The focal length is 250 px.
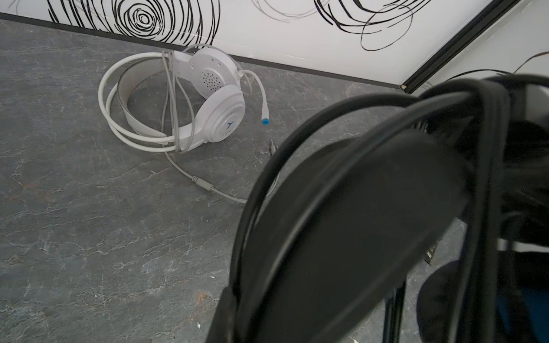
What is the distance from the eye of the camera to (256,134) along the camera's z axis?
47.1 cm

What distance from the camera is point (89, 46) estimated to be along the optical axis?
15.67 inches

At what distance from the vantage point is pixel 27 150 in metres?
0.29

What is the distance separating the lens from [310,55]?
0.63 m

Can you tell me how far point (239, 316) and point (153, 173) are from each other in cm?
33.3

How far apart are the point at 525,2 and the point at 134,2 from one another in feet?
2.74

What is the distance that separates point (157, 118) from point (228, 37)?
0.26 meters

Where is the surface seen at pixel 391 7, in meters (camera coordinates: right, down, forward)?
(0.259, -0.349, 0.578)

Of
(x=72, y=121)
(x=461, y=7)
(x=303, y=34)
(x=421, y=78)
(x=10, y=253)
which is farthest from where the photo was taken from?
(x=421, y=78)

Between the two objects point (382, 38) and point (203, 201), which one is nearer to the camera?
point (203, 201)

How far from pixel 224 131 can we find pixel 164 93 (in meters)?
0.14

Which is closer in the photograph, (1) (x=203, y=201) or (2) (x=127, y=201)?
(2) (x=127, y=201)

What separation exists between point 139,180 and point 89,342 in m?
0.18

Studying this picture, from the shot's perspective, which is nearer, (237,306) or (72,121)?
(237,306)

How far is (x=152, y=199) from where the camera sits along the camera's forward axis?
339 millimetres

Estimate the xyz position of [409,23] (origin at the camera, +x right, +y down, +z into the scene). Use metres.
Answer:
(0.323, -0.338, 0.627)

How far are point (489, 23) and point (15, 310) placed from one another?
993mm

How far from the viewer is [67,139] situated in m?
0.32

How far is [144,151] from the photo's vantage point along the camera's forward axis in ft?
1.20

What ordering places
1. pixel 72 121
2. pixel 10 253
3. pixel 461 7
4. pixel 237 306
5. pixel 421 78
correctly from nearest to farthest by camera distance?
pixel 237 306
pixel 10 253
pixel 72 121
pixel 461 7
pixel 421 78

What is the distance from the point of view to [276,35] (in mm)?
565

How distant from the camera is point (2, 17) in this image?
1.183ft

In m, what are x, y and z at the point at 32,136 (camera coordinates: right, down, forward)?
(-0.336, -0.045, 0.303)
